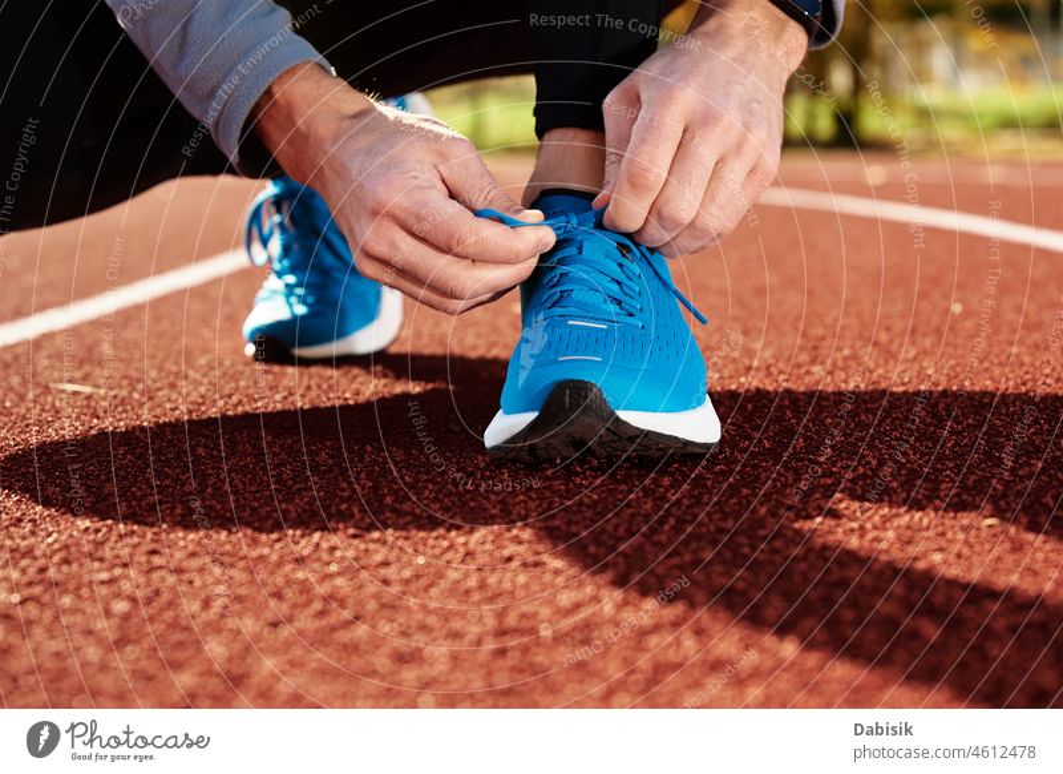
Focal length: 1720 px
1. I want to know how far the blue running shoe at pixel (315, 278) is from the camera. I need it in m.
I'd estimate 1.177 m.
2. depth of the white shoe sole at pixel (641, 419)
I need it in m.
The white shoe sole at pixel (641, 419) sits about 0.857 m away.
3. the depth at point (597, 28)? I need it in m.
It's about 0.945 m away.
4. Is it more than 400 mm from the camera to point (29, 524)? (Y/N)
Y
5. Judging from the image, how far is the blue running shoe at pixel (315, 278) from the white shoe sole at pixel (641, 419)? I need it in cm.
They're about 38.9 cm apart.
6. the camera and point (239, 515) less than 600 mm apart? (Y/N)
N
